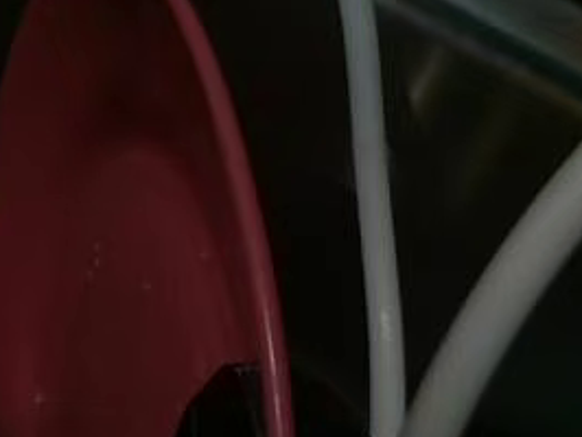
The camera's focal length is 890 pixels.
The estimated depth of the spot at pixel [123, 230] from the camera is 17.0 cm.
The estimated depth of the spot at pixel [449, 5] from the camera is 27.6 cm.
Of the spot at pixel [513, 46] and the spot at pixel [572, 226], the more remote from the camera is the spot at pixel [513, 46].
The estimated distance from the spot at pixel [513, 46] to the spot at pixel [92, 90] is 14.7 cm.
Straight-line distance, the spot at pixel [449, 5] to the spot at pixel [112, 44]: 14.6 cm.
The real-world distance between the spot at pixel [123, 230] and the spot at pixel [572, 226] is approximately 8.2 cm.
